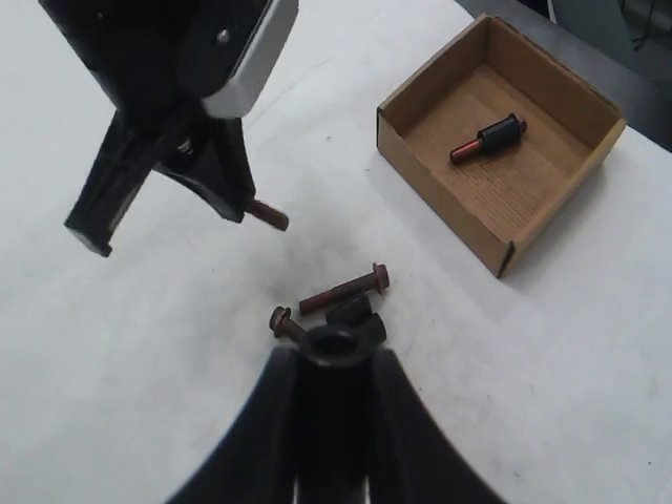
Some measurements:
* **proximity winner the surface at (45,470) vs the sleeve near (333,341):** the sleeve near (333,341)
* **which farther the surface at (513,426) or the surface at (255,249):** the surface at (255,249)
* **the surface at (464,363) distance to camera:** 32.1 cm
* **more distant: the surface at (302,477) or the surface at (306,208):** the surface at (306,208)
